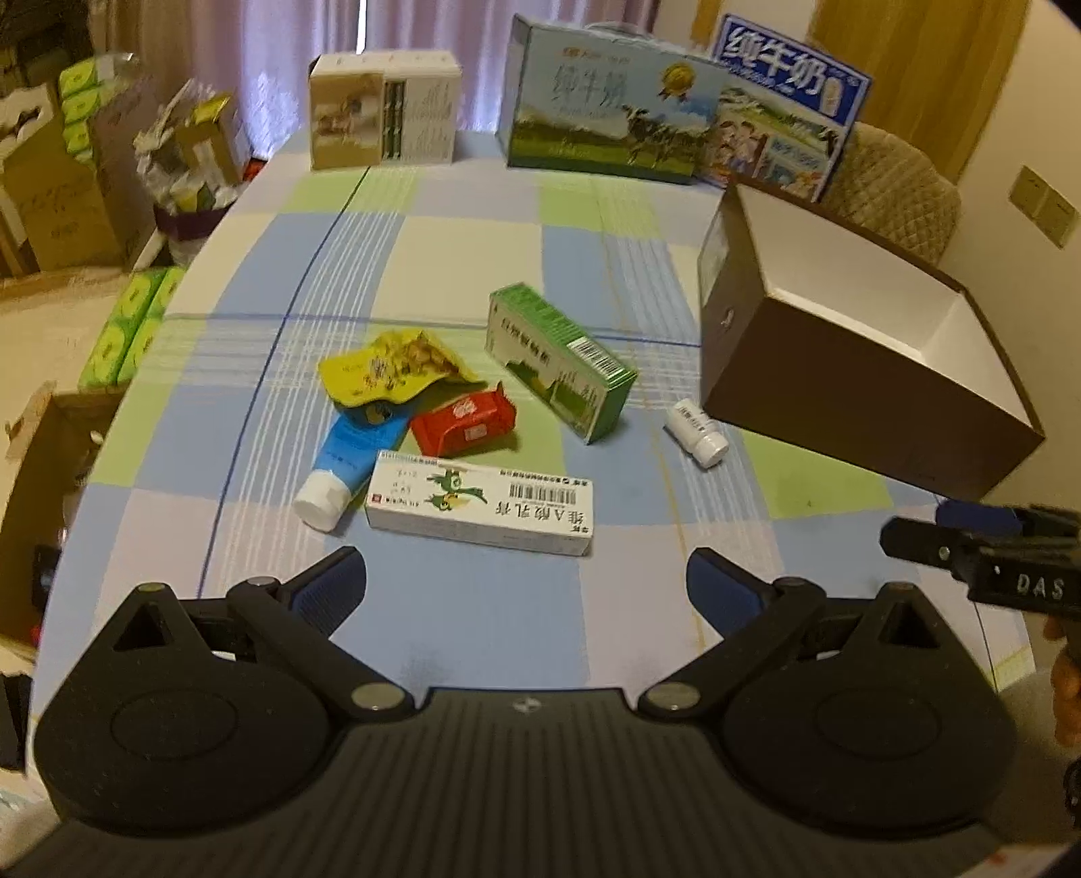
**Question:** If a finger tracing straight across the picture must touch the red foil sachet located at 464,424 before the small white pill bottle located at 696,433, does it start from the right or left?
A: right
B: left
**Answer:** B

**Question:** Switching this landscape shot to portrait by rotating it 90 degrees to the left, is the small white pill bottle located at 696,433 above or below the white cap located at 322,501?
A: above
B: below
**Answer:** A

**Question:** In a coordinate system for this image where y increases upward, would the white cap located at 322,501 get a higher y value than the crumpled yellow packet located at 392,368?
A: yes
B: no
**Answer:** B

